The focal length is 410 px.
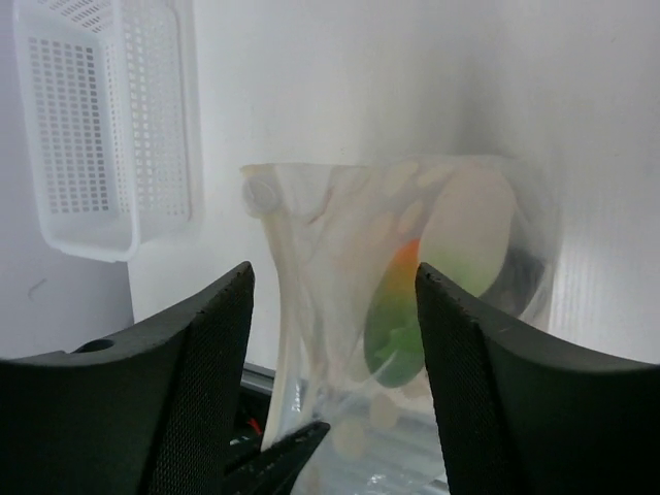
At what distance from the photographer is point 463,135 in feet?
1.141

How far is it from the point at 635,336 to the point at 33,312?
30.46 inches

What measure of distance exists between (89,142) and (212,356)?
673 mm

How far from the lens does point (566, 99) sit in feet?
0.991

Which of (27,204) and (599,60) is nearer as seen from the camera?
(599,60)

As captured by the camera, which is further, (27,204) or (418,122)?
(27,204)

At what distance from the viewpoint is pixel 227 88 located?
0.497 metres

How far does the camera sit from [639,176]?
0.932 feet

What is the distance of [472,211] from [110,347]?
302mm

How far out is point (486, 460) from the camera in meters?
0.090

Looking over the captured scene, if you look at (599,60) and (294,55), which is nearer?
(599,60)

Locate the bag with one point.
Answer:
(330,217)

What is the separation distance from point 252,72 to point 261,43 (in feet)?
0.109

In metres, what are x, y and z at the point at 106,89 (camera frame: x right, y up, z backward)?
(-0.365, 0.258, -0.639)

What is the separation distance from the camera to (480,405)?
3.62 inches

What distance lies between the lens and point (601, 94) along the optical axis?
29.0 centimetres

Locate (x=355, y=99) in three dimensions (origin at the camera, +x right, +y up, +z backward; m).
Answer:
(0.021, 0.150, -0.401)

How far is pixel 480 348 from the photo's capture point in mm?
91
